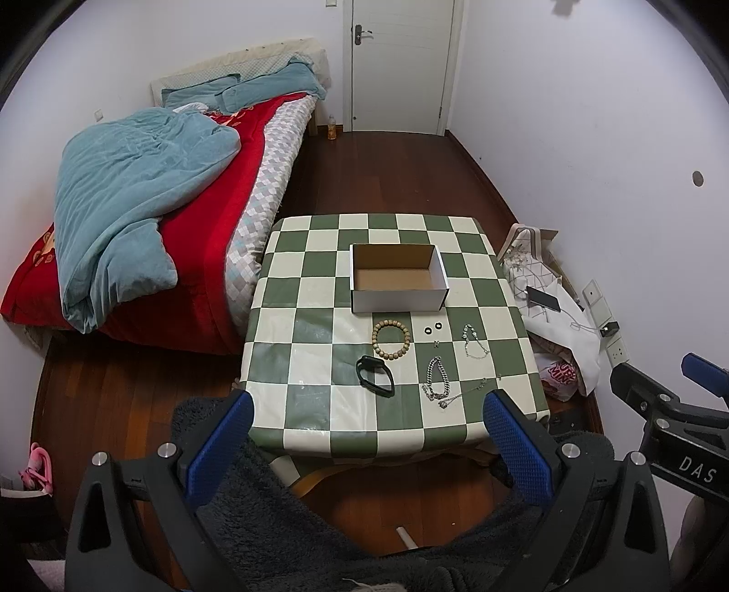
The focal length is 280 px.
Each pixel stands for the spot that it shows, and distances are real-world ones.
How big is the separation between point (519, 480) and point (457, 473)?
82.5 cm

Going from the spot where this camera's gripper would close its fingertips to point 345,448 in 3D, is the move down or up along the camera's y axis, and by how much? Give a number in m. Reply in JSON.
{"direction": "down", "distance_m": 0.183}

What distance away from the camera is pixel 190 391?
2.732 feet

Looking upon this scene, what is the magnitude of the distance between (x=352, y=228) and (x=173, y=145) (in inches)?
29.41

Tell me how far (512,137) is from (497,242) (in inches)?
24.95

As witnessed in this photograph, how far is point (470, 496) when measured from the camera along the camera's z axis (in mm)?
678

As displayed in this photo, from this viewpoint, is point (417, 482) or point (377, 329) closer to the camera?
point (377, 329)

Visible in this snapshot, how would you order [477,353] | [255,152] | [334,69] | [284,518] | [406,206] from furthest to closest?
[334,69]
[406,206]
[255,152]
[477,353]
[284,518]

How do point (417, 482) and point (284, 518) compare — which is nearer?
point (284, 518)

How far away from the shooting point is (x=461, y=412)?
0.43 m

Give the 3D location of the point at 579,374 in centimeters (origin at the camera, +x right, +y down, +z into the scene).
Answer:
(68.5, 21.2, 69.3)

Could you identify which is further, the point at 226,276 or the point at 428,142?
the point at 428,142

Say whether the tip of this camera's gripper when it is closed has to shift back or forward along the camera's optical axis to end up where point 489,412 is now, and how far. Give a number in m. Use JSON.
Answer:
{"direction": "back", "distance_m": 0.028}

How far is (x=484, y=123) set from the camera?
1460 mm

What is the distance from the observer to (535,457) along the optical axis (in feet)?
0.21

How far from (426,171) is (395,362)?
1636 mm

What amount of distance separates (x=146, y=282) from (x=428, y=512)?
95.9 cm

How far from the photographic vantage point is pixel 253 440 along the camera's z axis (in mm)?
390

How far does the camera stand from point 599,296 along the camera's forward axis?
770 millimetres

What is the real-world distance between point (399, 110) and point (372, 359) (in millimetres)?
2349

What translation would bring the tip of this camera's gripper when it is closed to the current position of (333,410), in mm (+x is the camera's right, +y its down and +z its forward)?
(-53, 128, 296)

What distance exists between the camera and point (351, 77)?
5.467ft

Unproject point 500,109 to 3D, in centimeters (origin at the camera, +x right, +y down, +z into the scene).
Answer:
(80.3, -119.1, 121.6)

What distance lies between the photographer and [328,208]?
1.42m

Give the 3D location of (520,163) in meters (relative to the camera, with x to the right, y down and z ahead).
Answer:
(0.822, -0.776, 1.183)

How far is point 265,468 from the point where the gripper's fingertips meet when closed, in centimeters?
33.3

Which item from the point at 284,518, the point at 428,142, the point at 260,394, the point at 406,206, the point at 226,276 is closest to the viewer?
the point at 284,518
